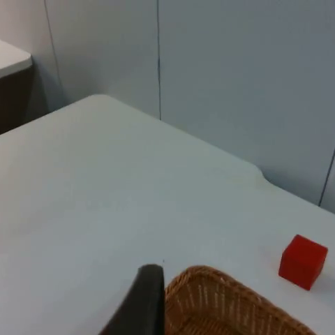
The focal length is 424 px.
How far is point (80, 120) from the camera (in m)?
0.995
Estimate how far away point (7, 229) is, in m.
0.712
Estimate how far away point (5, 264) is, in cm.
65.2
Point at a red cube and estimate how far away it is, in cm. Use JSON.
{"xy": [303, 261], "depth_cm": 59.4}
